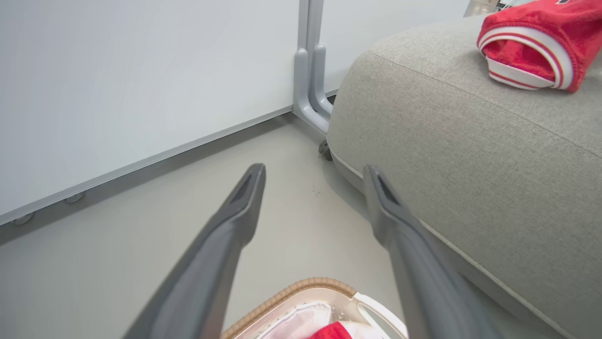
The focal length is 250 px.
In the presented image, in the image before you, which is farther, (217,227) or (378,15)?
(378,15)

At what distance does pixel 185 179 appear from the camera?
0.59 meters

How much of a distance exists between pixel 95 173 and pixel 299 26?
0.54 meters

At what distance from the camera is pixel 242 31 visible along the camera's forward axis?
0.49 m

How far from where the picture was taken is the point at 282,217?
53.5 cm

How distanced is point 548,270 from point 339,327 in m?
0.27

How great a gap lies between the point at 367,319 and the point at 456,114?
28.0 centimetres

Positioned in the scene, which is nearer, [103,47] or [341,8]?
[103,47]

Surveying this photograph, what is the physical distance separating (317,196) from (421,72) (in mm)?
341

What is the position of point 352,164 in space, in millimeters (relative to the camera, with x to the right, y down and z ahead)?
(104, -9, 481)

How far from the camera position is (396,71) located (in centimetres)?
36.3

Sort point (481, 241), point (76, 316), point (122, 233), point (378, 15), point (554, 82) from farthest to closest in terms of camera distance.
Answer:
1. point (378, 15)
2. point (122, 233)
3. point (76, 316)
4. point (481, 241)
5. point (554, 82)

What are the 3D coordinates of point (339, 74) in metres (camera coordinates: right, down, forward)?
(0.125, -0.306, 0.773)

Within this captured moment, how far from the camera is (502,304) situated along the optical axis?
0.38m

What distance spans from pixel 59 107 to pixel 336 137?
1.540ft

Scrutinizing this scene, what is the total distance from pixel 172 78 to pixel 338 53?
18.51 inches

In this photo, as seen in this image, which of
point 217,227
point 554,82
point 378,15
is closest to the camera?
point 217,227

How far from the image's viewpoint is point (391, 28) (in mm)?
798

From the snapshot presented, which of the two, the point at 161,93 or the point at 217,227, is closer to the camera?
the point at 217,227

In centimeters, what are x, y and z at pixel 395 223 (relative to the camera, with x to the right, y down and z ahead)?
(3.1, 1.7, 8.0)

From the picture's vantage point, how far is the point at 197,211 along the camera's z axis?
0.53 m

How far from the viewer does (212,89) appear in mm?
527

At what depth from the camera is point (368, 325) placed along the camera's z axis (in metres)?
0.29
